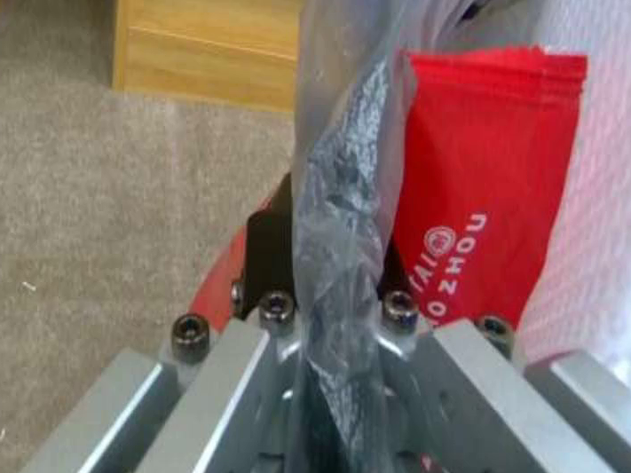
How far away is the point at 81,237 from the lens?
0.506 metres

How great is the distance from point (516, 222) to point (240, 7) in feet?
2.130

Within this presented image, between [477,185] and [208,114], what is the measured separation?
1.995ft

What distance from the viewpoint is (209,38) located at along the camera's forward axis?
62.3cm

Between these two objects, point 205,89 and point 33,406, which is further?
point 205,89

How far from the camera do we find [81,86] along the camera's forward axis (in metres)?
0.601

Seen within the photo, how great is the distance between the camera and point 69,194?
1.713ft

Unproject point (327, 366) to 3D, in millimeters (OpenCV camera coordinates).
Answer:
(2, 20, 91)

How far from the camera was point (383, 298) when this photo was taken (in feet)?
0.329

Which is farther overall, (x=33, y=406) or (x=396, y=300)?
(x=33, y=406)

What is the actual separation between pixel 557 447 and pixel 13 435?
18.86 inches

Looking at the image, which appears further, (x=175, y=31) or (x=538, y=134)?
(x=175, y=31)

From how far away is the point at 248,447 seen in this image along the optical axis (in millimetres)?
79

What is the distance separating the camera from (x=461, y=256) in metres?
0.137

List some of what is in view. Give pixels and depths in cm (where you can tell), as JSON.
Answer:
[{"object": "crinkly clear liner", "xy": [351, 177]}, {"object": "red wrapper", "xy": [489, 177], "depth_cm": 12.9}]

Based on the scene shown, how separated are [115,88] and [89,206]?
169 millimetres

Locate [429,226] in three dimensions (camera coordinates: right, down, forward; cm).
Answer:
(3.4, -0.2, 13.6)

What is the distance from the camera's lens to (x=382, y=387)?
3.72 inches
